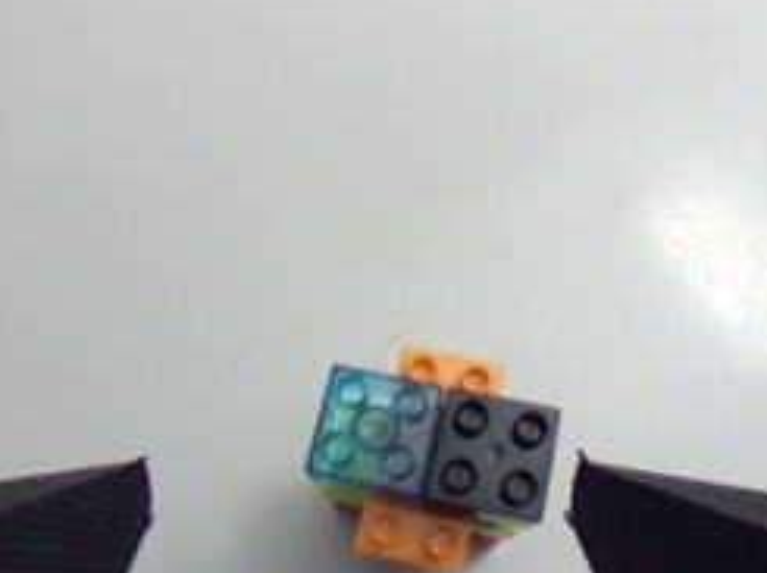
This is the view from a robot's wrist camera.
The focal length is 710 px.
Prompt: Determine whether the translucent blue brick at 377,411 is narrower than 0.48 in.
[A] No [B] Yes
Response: [A]

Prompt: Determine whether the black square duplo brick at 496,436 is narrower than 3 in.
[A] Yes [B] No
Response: [A]

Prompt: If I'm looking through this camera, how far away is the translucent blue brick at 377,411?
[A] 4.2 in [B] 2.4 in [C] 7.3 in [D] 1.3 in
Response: [C]

